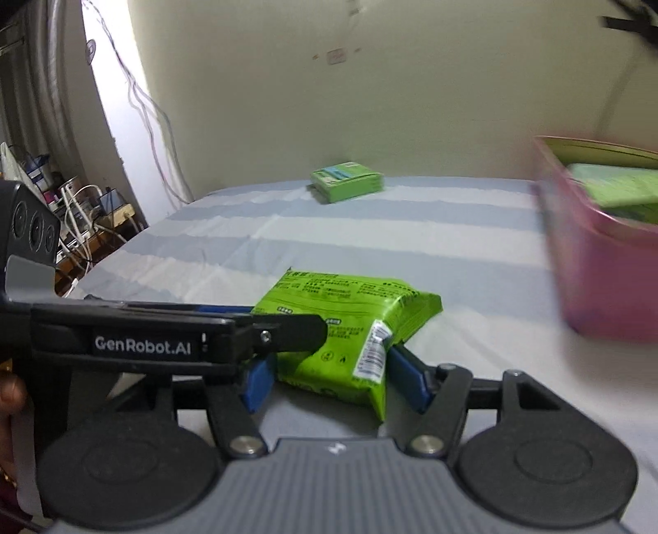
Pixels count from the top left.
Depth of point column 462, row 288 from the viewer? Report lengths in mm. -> The camera is 202 millimeters from point column 462, row 288.
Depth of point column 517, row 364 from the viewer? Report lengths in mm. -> The camera is 140 millimeters from point column 517, row 364.
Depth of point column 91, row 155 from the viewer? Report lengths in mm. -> The camera is 674 millimeters from point column 91, row 155.
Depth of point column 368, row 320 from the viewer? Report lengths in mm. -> The camera is 136 millimeters from point column 368, row 320.
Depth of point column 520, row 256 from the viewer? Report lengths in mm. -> The camera is 215 millimeters from point column 520, row 256.
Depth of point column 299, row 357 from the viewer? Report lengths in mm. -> The camera is 137 millimeters from point column 299, row 357.
